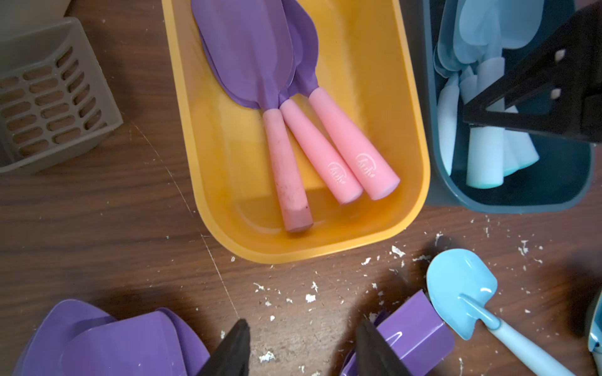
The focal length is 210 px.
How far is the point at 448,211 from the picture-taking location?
234mm

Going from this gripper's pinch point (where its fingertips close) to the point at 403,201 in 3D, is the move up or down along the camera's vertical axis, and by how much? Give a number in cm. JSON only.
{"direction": "up", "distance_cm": 4.6}

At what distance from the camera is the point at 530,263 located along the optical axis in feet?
0.823

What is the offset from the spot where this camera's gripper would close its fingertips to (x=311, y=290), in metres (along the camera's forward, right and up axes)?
(0.107, 0.011, -0.035)

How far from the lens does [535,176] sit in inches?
8.69

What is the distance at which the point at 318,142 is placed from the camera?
19.1cm

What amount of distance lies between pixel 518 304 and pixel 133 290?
402mm

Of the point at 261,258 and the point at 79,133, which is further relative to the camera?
the point at 79,133

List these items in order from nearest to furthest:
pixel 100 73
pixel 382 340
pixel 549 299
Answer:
pixel 382 340
pixel 100 73
pixel 549 299

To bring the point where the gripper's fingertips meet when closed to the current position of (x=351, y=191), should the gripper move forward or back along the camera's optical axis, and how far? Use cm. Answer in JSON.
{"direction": "forward", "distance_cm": 8.7}

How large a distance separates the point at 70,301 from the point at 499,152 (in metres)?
0.365

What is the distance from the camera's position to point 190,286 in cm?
18.5

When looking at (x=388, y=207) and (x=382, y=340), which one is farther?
(x=388, y=207)

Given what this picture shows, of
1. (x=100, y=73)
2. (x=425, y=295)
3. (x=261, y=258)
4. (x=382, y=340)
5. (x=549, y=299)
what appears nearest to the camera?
(x=382, y=340)

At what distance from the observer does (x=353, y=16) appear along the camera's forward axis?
209 millimetres

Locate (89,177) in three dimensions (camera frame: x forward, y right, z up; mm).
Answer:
(177, -178, 15)

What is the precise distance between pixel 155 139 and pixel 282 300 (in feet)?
0.591

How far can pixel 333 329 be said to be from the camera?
20.3 cm

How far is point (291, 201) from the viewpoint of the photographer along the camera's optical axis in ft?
0.605

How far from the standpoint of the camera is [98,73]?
165mm

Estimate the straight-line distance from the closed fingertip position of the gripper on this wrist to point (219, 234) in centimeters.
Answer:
7.0

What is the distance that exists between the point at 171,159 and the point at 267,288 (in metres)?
0.140

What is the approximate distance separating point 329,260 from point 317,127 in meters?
0.123

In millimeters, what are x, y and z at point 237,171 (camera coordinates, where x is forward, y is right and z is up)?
(198, -59, 22)

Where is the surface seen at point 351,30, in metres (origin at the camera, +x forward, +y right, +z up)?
(0.215, 0.052, 0.159)

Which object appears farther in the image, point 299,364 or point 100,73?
point 299,364

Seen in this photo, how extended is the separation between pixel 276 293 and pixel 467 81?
283mm
